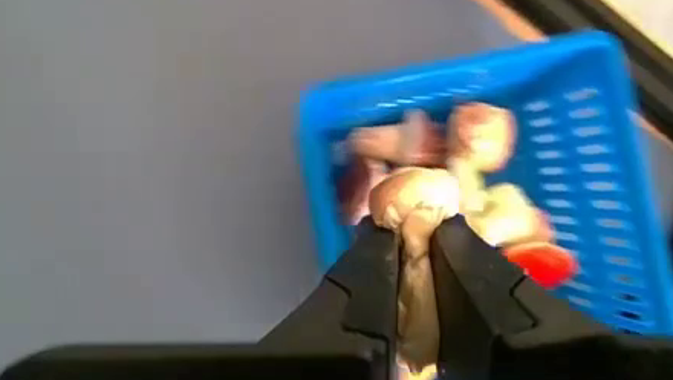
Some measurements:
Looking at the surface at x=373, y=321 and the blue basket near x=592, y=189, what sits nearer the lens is the surface at x=373, y=321.
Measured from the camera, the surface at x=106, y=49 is 20.9 cm away.
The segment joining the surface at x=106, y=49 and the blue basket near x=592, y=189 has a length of 20.6 cm.
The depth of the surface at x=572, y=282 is 20.9 cm.
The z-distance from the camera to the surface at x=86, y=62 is 20.8 cm.
